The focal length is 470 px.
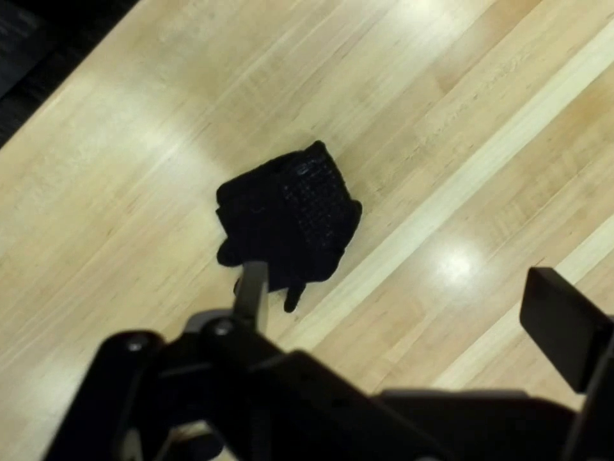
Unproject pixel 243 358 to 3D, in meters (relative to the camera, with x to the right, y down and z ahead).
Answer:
(-0.014, 0.027, 0.101)

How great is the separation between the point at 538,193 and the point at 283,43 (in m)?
0.25

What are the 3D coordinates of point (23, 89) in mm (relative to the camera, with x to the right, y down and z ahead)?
(-719, -358, 1197)

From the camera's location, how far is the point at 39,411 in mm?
396

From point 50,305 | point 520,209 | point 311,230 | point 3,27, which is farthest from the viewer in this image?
point 3,27

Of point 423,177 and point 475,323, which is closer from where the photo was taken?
point 423,177

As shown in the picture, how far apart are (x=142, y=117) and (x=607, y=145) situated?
0.38 meters

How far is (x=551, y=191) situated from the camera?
40.0 cm

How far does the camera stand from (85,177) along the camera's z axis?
1.174 feet

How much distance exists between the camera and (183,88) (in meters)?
0.35

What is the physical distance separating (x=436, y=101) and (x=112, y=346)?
1.096ft

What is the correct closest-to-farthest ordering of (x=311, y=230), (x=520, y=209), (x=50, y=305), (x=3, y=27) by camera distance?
1. (x=311, y=230)
2. (x=50, y=305)
3. (x=520, y=209)
4. (x=3, y=27)

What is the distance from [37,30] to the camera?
1146mm

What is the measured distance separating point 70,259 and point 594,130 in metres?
0.44

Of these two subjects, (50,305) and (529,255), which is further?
(529,255)

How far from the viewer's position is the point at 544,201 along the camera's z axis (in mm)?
401

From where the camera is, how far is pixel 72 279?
37.3cm

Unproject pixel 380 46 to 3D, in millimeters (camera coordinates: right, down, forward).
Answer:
(57, -142, 362)

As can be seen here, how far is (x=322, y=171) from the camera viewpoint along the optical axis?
347mm

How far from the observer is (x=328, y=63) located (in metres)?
0.36

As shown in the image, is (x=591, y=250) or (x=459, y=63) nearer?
(x=459, y=63)

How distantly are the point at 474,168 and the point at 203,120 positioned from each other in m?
0.22

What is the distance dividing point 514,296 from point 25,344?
415mm
